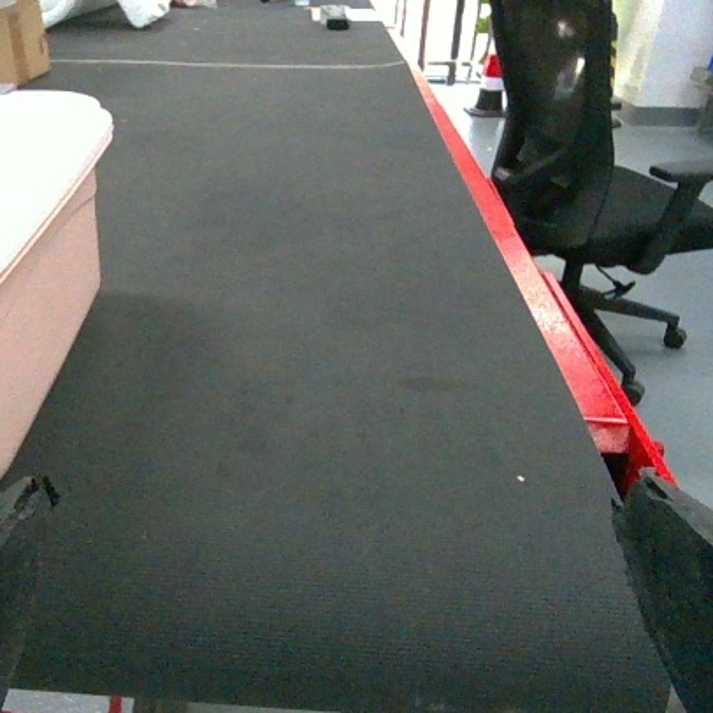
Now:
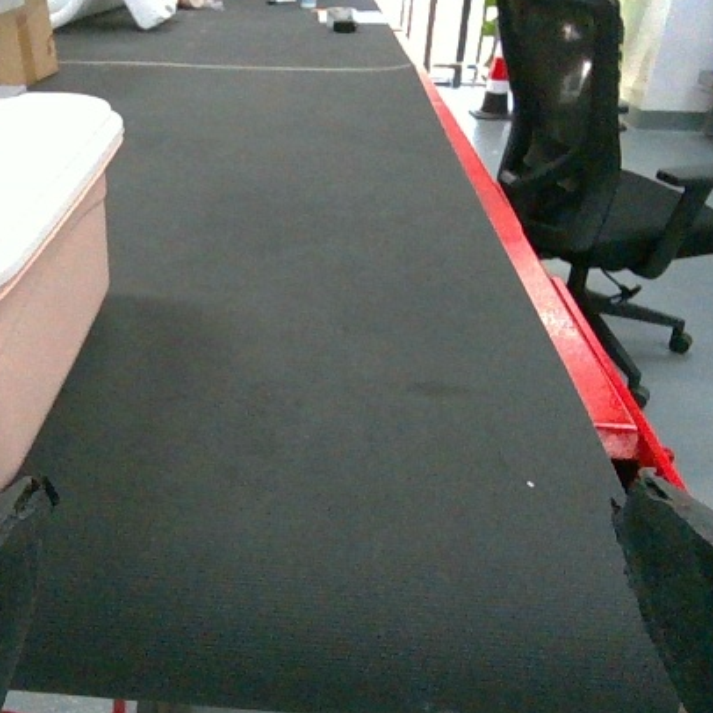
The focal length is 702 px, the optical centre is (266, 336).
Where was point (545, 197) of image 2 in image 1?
[538, 194]
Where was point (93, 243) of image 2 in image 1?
[84, 240]
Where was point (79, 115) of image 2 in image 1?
[69, 112]
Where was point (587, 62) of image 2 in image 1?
[580, 58]
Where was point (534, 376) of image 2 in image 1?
[526, 371]
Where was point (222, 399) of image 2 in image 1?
[213, 396]
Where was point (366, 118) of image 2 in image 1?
[358, 115]
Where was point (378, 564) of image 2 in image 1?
[369, 559]
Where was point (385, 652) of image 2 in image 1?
[376, 647]
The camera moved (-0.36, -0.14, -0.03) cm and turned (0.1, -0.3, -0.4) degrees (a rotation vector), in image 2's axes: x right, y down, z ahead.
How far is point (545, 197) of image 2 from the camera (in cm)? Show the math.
In image 1: (538, 194)
Lens distortion: small
Corrected for the turn = (538, 194) rotated by (-0.1, 0.3, 0.4) degrees = (543, 197)
Disparity in x = 543 − 545 = -2 px, too small to triangulate
Depth by eye ≈ 182.7 cm
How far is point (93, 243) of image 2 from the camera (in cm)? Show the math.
In image 1: (84, 240)
Lens distortion: small
Corrected for the turn = (84, 240) rotated by (-0.1, 0.3, 0.4) degrees = (89, 240)
Disparity in x = 89 − 93 = -4 px, too small to triangulate
Depth by eye ≈ 51.0 cm
